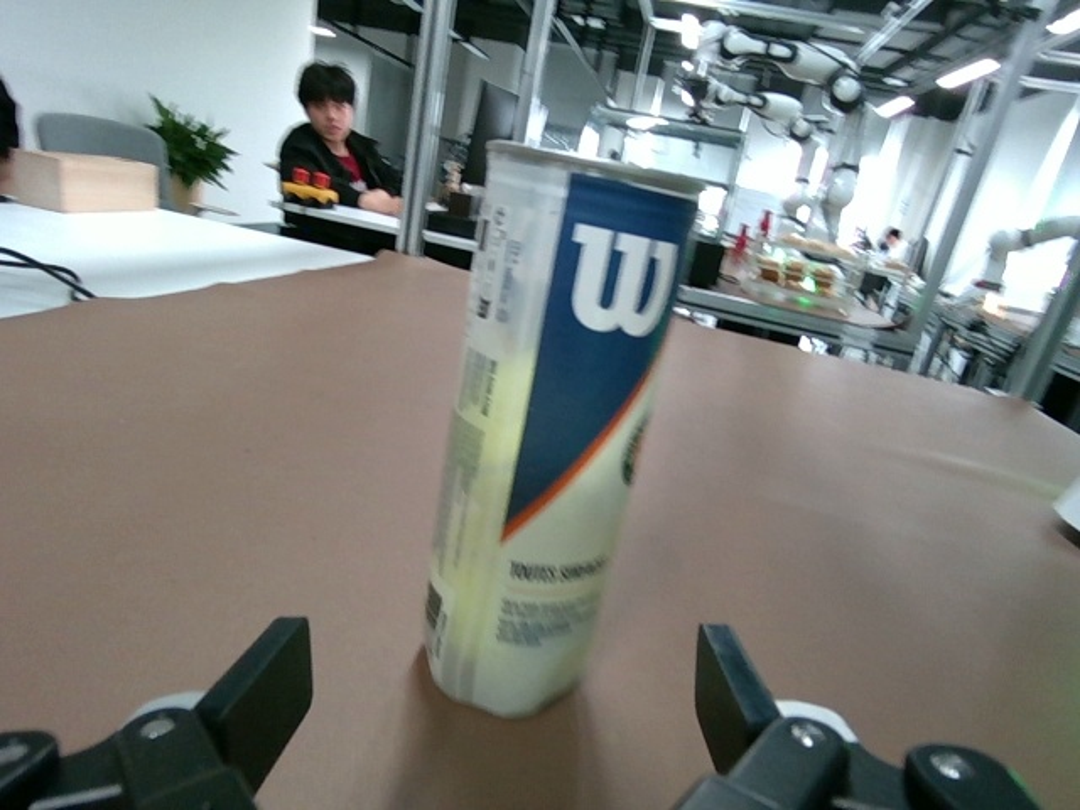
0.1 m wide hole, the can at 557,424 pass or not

Yes.

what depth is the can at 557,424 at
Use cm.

21.4 cm.

